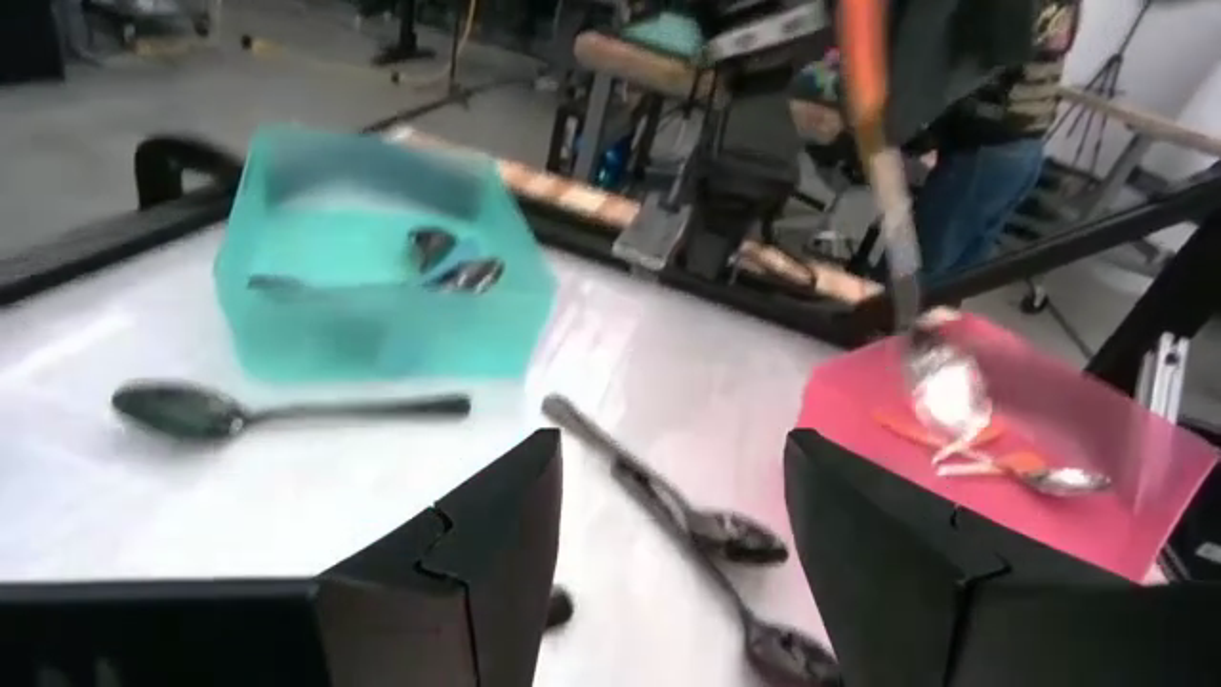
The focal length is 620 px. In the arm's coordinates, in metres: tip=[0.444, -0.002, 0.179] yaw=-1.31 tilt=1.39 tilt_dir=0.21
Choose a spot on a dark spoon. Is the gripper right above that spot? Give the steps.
Dark spoon: pixel (176, 409)
Going straight down, the gripper lands: below the image
Error right in the image ≈ -0.189 m
Error up in the image ≈ 0.152 m
Image right, in the arm's axes = (cos(yaw), sin(yaw)) = (cos(-1.31), sin(-1.31)) = (0.258, -0.966)
Image up, in the arm's axes = (-sin(yaw), cos(yaw)) = (0.966, 0.258)
Move = error right × image right + error up × image up = -0.189 × (0.258, -0.966) + 0.152 × (0.966, 0.258) = (0.098, 0.222) m
Goal = tip + move = (0.444, -0.002) + (0.098, 0.222) = (0.542, 0.220) m
Length of the move = √(0.098² + 0.222²) = 0.243 m
Lined up (within 0.02 m)? 0.243 ≥ 0.02, so no
